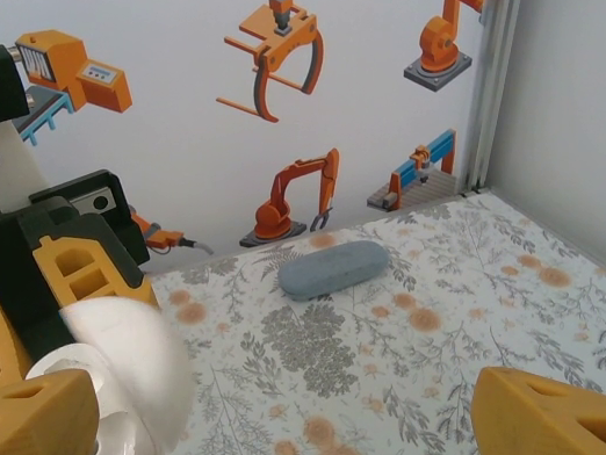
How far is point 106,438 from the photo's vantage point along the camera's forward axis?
0.320 feet

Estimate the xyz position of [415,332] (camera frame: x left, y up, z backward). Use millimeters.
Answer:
(-138, -130, -573)

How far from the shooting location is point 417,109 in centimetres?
79.2

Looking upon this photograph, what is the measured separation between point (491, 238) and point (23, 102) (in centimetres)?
69.5

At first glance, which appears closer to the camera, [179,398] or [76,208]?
[179,398]

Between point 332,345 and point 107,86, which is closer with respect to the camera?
point 332,345

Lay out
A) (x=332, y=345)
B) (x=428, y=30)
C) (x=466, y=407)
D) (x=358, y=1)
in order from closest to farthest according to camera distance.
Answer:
1. (x=466, y=407)
2. (x=332, y=345)
3. (x=358, y=1)
4. (x=428, y=30)

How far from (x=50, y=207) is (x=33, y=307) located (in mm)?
45

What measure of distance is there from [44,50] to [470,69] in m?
0.651

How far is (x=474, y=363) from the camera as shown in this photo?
53.0 cm

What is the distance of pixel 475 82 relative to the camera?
803 millimetres

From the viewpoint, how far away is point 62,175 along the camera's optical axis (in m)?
0.637

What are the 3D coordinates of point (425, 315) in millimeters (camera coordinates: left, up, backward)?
(-157, -113, -597)

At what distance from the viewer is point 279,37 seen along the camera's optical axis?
0.647 metres

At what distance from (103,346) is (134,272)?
0.044 m

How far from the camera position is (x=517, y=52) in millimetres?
789

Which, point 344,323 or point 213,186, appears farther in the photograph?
point 213,186

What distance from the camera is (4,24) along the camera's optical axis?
523 millimetres

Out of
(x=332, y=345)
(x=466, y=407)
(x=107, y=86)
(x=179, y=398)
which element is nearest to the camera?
(x=179, y=398)

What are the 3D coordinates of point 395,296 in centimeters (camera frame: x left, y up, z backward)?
(-12.4, -9.3, -62.6)

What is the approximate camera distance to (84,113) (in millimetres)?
605

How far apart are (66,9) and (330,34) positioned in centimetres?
35.4

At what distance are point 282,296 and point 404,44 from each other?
1.422 ft
